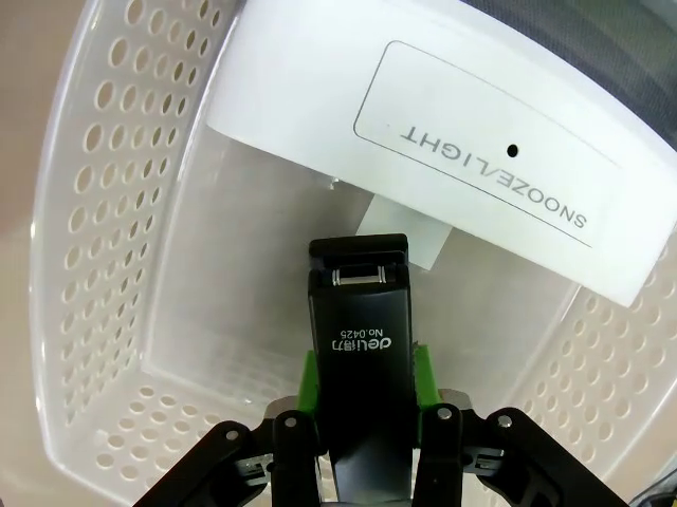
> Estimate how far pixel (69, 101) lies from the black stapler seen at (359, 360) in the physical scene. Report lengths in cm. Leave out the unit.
10.6
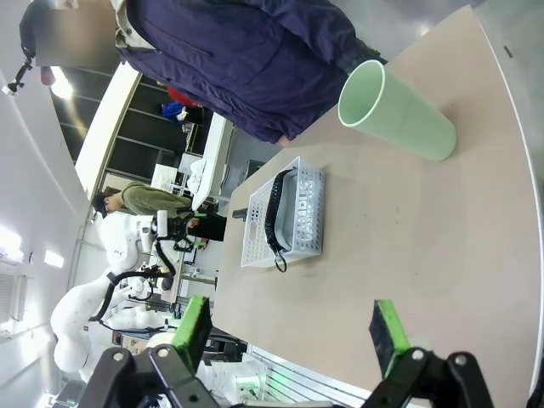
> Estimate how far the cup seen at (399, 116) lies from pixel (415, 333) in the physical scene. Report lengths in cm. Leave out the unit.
27.4
